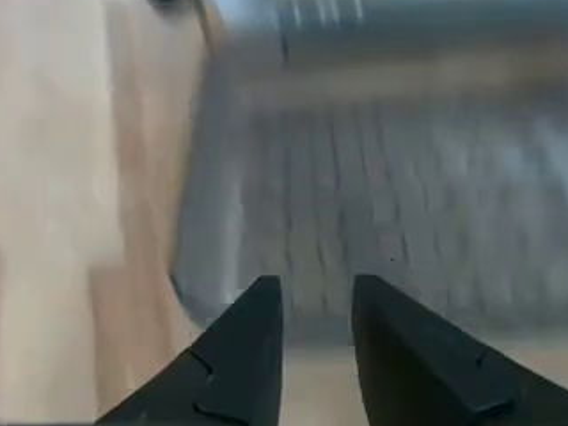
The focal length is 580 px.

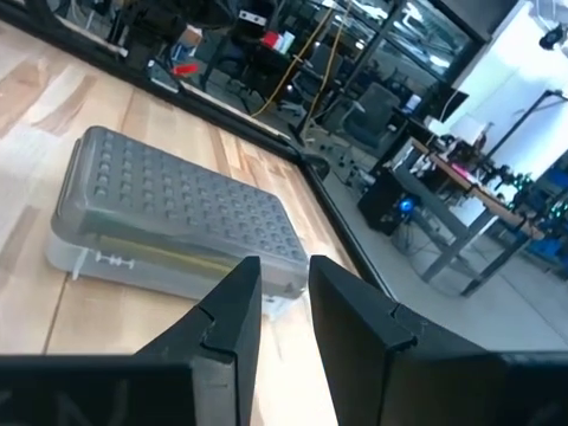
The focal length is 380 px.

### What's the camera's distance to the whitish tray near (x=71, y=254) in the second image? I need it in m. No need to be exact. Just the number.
0.25

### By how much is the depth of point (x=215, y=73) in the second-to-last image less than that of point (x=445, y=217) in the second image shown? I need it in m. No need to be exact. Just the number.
2.93

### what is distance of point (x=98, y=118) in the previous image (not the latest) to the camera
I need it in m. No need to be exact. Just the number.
0.24

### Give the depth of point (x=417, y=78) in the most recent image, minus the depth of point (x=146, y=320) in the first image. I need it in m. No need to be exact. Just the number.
4.28

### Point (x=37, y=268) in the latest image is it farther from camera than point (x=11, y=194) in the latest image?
no

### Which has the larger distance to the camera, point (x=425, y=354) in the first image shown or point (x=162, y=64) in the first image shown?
point (x=162, y=64) in the first image shown

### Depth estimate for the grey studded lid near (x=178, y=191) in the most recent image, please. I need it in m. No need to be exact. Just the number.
0.31

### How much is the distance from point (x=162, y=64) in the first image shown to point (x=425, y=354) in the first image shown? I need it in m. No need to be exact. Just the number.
0.21

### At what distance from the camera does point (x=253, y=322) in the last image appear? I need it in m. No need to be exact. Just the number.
0.08

